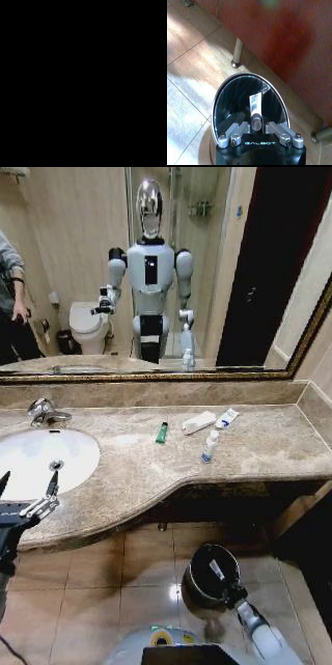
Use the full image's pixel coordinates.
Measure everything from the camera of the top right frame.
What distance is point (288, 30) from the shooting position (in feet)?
1.363

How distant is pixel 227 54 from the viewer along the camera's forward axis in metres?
0.816

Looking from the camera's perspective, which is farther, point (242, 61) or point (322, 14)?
point (242, 61)

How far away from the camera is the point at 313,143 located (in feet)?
2.187

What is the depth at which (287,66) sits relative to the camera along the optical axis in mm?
485

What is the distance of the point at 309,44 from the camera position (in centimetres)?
39.9

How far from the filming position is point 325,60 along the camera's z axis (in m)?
0.394

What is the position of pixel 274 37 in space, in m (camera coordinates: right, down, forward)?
(0.104, -0.138, 0.456)

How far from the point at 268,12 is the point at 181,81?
55.9 cm

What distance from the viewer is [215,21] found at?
2.991 feet

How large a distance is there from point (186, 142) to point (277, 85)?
1.965 ft

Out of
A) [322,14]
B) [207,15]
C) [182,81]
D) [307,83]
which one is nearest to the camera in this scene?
[322,14]

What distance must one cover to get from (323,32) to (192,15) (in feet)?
2.931

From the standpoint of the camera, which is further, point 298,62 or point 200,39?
point 200,39

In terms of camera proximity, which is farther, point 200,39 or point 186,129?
point 200,39

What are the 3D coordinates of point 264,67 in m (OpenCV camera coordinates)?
(0.108, -0.084, 0.818)

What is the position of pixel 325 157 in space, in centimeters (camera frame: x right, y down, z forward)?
(41.4, 30.5, 59.3)

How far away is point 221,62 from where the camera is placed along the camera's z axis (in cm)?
77.8

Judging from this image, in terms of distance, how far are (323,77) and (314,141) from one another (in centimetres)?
38.6

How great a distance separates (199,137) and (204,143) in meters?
0.029

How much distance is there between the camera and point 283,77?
0.523 m

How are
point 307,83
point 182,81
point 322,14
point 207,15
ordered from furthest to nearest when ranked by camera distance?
point 207,15
point 182,81
point 307,83
point 322,14

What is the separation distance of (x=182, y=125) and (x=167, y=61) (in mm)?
321
